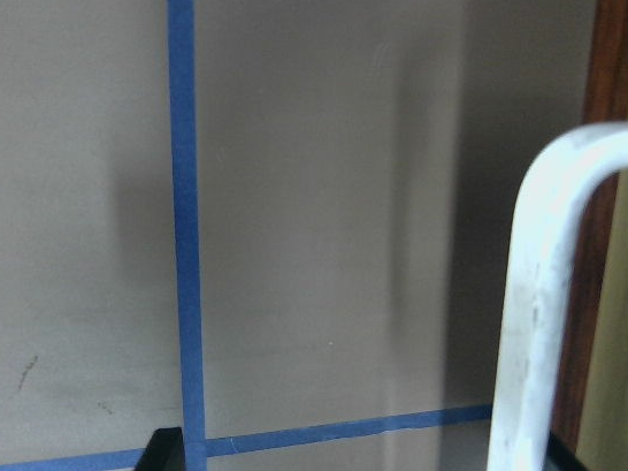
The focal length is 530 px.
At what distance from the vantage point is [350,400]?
277mm

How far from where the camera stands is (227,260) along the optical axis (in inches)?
9.42

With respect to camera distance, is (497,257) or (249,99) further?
(497,257)

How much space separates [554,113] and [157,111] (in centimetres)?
18.9

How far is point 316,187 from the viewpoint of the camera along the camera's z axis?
0.795 ft

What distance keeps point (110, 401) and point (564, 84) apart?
262mm

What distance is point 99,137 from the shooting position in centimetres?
21.2

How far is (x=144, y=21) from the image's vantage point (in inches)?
8.10

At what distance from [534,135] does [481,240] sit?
0.057 metres

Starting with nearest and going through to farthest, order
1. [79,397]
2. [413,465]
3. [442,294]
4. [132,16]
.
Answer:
1. [132,16]
2. [79,397]
3. [442,294]
4. [413,465]

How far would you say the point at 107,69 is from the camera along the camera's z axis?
0.207 meters

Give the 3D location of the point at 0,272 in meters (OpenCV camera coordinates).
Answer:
(-0.128, 0.015, 0.215)

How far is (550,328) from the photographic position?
0.148 m

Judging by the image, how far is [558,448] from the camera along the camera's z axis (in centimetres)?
12.7

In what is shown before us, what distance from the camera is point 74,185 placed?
0.214 m

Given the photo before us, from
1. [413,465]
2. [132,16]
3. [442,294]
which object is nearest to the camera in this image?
[132,16]

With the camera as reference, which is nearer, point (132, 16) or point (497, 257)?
point (132, 16)

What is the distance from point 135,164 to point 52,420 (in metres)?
0.123

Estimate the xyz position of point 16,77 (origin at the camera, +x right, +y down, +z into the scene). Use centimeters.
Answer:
(-11.2, -5.9, 19.9)

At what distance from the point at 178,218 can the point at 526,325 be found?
145 millimetres

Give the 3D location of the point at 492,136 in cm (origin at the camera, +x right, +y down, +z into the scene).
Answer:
(8.6, -4.8, 26.0)

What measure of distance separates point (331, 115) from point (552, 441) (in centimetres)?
15.5

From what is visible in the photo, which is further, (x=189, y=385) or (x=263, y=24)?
(x=189, y=385)
